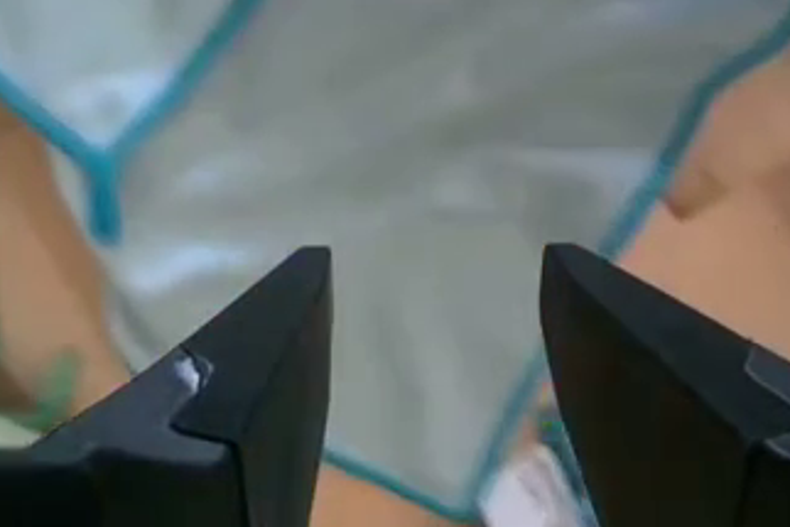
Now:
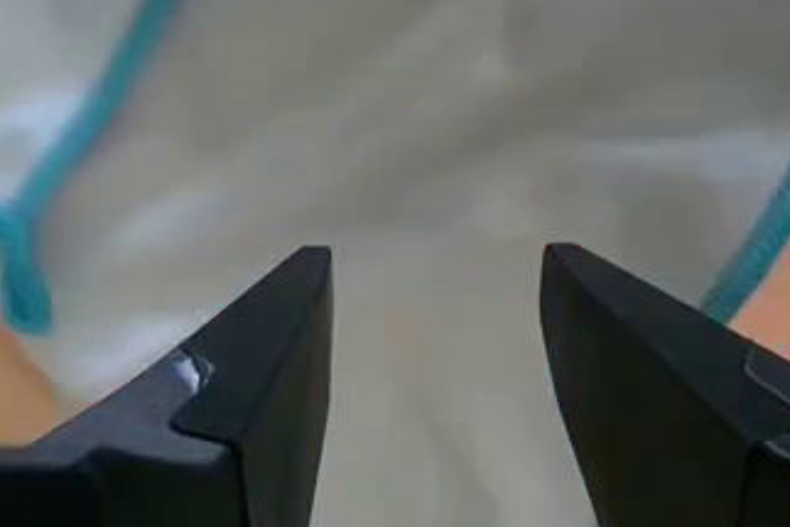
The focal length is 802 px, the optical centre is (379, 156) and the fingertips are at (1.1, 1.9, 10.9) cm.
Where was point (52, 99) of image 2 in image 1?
[144, 76]
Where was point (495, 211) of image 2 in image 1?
[449, 192]
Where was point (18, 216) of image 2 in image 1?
[109, 159]
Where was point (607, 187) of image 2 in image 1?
[526, 181]
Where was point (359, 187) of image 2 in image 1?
[355, 166]
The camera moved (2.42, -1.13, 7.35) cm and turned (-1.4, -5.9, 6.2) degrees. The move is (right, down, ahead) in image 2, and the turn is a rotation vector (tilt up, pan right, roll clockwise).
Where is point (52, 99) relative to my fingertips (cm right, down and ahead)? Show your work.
Same point in image 1: (144, 76)
Lens distortion: small
Without the rotation = (144, 76) rotated by (1.4, 5.9, -6.2) degrees = (223, 79)
Disparity in x = 223 − 52 = 171 px
Pixels from centre = 223 − 379 = -156 px
Depth = (focal length × move right − pixels from centre × move ahead) ÷ disparity = (802 × 2.42 − (-156) × 7.35) ÷ 171 = (1940.84 − (-1146.6)) ÷ 171 = 3087.44 ÷ 171 = 18.1 cm
Right of the camera = (x − centre x) × depth ÷ focal length = (52 − 379) × 18.1 ÷ 802 = -7.4 cm
Down from the camera = (y − centre y) × depth ÷ focal length = (99 − 156) × 18.1 ÷ 802 = -1.3 cm
From the fingertips = (right, down, depth) − fingertips = (-7.4, -1.3, 18.1) − (1.1, 1.9, 10.9) = (-8.5, -3.2, 7.2) cm
Is that point where the fingertips would close? no
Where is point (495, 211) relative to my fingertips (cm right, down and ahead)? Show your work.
Same point in image 1: (449, 192)
Lens distortion: small
Without the rotation = (449, 192) rotated by (1.4, 5.9, -6.2) degrees = (536, 160)
Disparity in y = 160 − 211 = -51 px
Pixels from centre = 160 − 156 = 4 px
Depth = (focal length × move down − pixels from centre × move ahead) ÷ disparity = (802 × (-1.13) − 4 × 7.35) ÷ (-51) = (-906.26 − 29.4) ÷ (-51) = -935.66 ÷ (-51) = 18.3 cm
Right of the camera = (x − centre x) × depth ÷ focal length = (495 − 379) × 18.3 ÷ 802 = 2.6 cm
Down from the camera = (y − centre y) × depth ÷ focal length = (211 − 156) × 18.3 ÷ 802 = 1.3 cm
From the fingertips = (right, down, depth) − fingertips = (2.6, 1.3, 18.3) − (1.1, 1.9, 10.9) = (1.5, -0.6, 7.4) cm
Is that point where the fingertips would close? no
